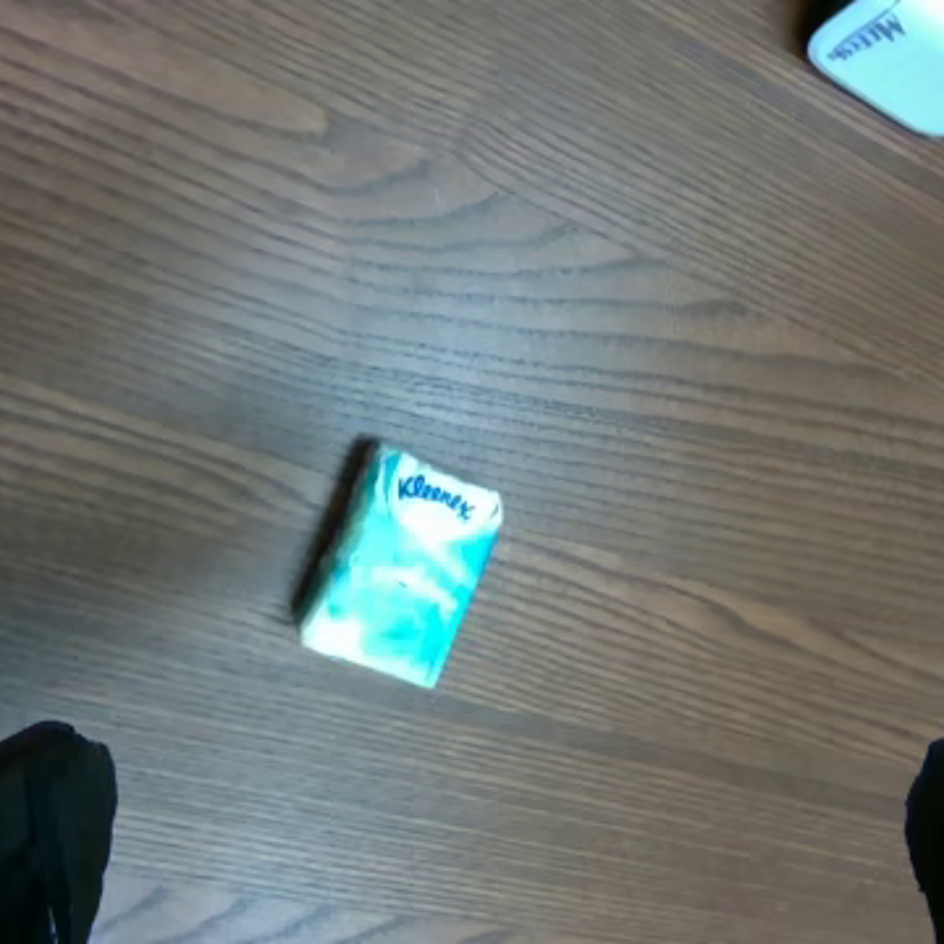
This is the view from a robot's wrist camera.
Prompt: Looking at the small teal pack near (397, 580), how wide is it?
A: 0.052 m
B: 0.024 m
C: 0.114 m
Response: A

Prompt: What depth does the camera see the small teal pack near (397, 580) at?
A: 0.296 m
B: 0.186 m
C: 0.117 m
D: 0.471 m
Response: A

